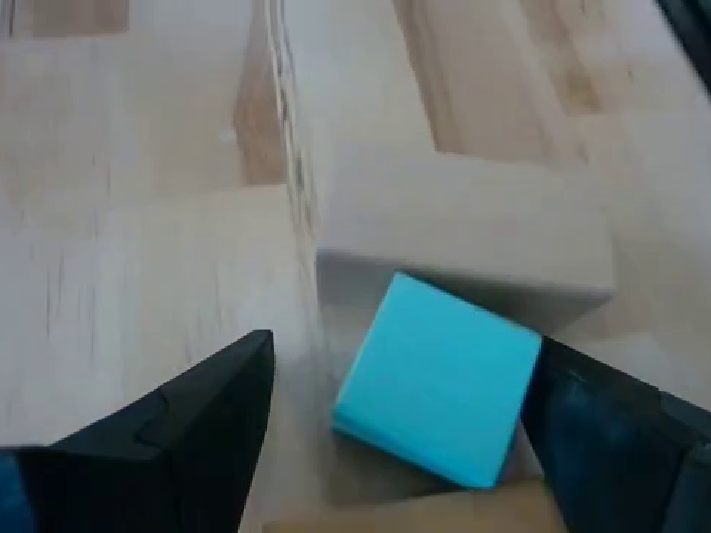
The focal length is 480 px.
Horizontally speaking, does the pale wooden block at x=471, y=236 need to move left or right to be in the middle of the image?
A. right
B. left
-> B
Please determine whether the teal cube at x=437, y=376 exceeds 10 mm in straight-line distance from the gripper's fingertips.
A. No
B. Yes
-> B
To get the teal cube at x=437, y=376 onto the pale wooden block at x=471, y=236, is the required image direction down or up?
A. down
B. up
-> B
